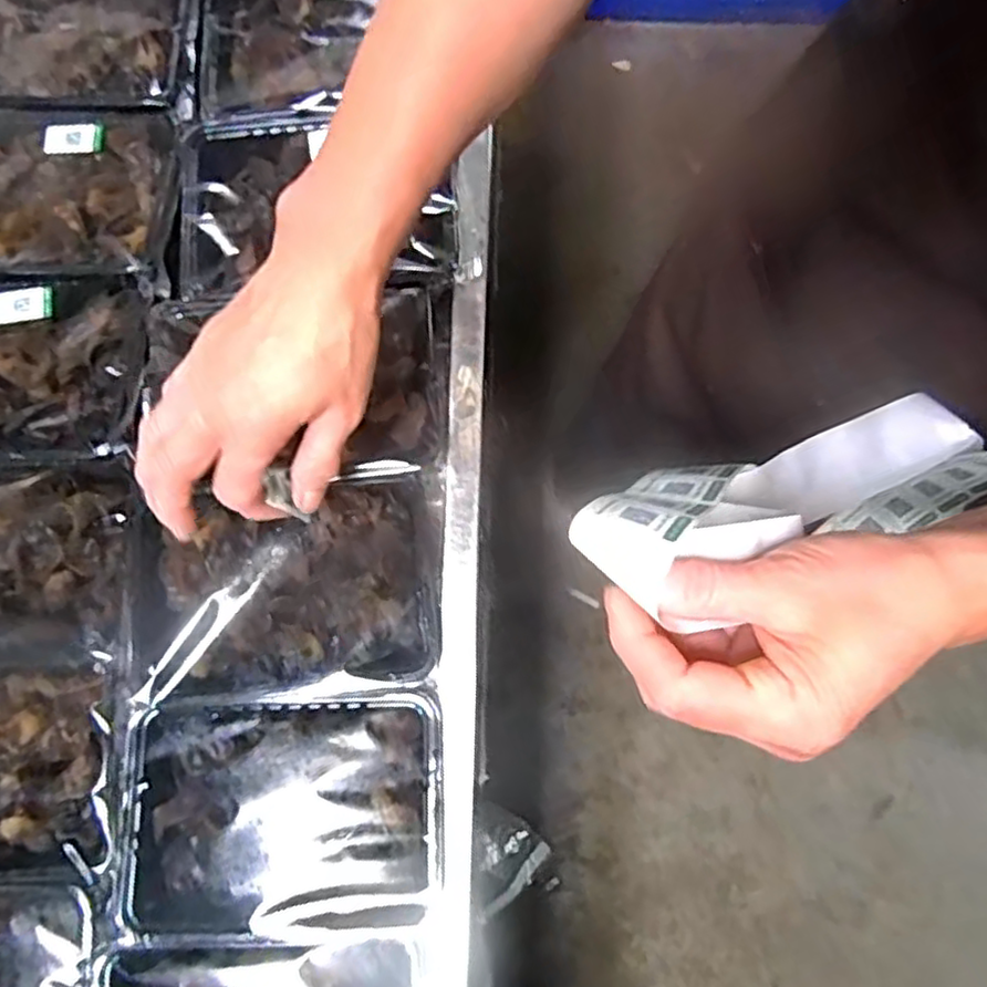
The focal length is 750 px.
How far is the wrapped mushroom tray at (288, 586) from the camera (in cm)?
43.0
